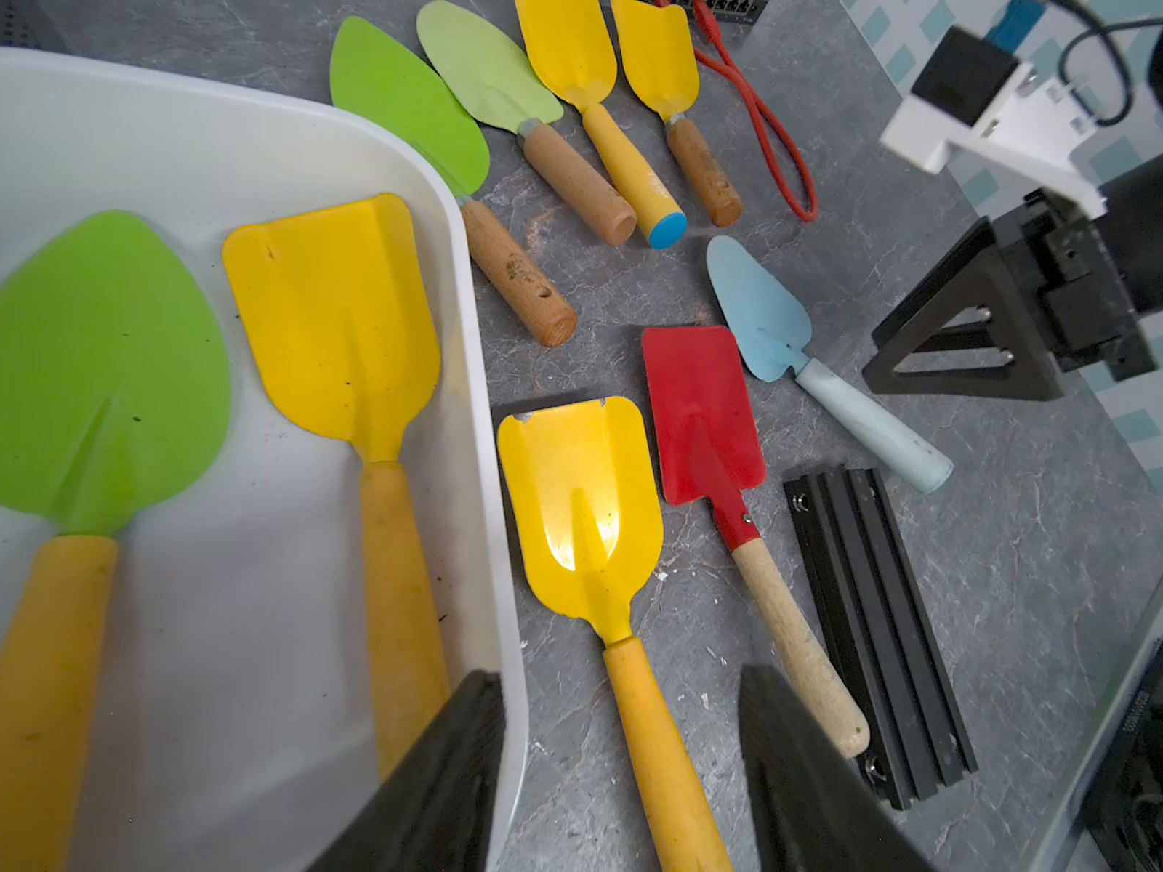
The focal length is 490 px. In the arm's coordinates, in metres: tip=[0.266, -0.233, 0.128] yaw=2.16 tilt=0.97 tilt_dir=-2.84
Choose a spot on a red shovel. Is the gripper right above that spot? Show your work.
Red shovel: pixel (700, 412)
Going straight down, the gripper lands at: (501, 683)
Offset right in the picture ~ 0.097 m
Offset up in the picture ~ 0.127 m
Picture right, in the arm's axes = (cos(yaw), sin(yaw)) = (cos(2.16), sin(2.16)) = (-0.556, 0.831)
Picture up, in the arm's axes = (-sin(yaw), cos(yaw)) = (-0.831, -0.556)
Move = offset right * picture right + offset up * picture up = 0.097 * (-0.556, 0.831) + 0.127 * (-0.831, -0.556) = (-0.159, 0.010) m
Target = tip + move = (0.266, -0.233) + (-0.159, 0.010) = (0.107, -0.223) m
Distance to move = sqrt((-0.159)**2 + 0.010**2) = 0.159 m
Lined up (within 0.02 m)? 0.159 >= 0.02, so no
